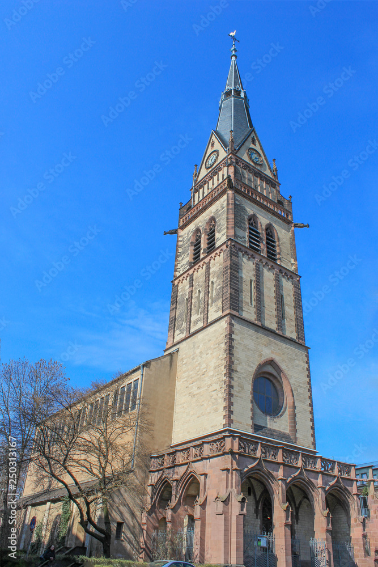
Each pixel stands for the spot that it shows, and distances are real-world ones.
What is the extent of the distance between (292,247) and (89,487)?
22.4 meters

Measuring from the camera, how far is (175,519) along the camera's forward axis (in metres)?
20.4

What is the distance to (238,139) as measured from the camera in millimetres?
38344

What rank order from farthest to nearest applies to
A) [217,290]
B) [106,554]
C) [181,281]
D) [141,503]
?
1. [181,281]
2. [217,290]
3. [141,503]
4. [106,554]

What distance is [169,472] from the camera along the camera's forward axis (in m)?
22.2

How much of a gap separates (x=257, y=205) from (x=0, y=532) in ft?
88.9

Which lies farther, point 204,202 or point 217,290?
point 204,202

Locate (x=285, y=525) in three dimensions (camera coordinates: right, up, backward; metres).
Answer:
(4.11, -10.24, -18.45)

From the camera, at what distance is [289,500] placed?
22406 millimetres

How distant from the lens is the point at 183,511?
2092 centimetres

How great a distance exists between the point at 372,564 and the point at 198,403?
11.2 m

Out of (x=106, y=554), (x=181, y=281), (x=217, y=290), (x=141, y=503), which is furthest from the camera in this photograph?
(x=181, y=281)

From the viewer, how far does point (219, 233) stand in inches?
1236

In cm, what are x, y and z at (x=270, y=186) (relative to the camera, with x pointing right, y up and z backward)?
(692, 830, -3719)

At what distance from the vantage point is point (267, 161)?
39.1 metres

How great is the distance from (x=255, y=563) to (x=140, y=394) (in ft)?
36.6

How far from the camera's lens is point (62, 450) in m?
19.6

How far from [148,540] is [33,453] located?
290 inches

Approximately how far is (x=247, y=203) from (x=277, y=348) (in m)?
11.7

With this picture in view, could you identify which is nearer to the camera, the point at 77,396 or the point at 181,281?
the point at 77,396

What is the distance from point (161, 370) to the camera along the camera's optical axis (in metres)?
28.3

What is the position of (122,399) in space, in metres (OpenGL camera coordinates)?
(-4.36, -7.56, -28.41)
